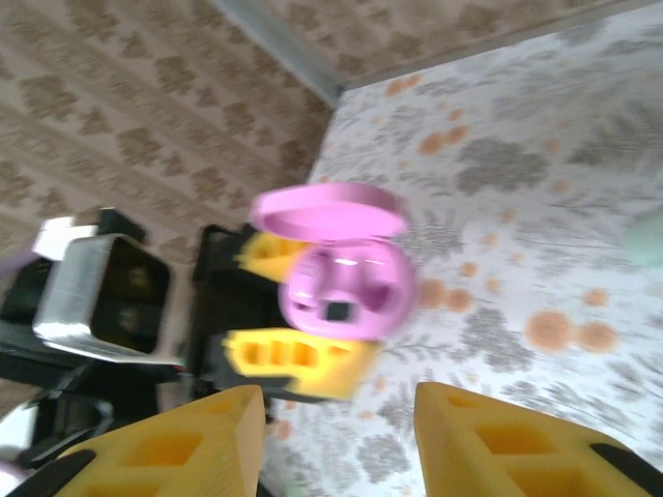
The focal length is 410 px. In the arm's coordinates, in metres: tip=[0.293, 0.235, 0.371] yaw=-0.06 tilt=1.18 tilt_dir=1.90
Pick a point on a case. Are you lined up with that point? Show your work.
Case: pixel (347, 285)
Where the gripper would land if it went straight down: (650, 475)
Error right in the image ≈ -0.022 m
Error up in the image ≈ 0.052 m
Image right, in the arm's axes = (cos(yaw), sin(yaw)) = (cos(-0.06), sin(-0.06)) = (0.998, -0.060)
Image up, in the arm's axes = (-sin(yaw), cos(yaw)) = (0.060, 0.998)
Move = error right · image right + error up · image up = -0.022 · (0.998, -0.060) + 0.052 · (0.060, 0.998) = (-0.019, 0.053) m
Goal = tip + move = (0.293, 0.235) + (-0.019, 0.053) = (0.274, 0.288) m
Distance to move = √((-0.019)² + 0.053²) = 0.056 m
Lined up (within 0.02 m)? 0.056 ≥ 0.02, so no
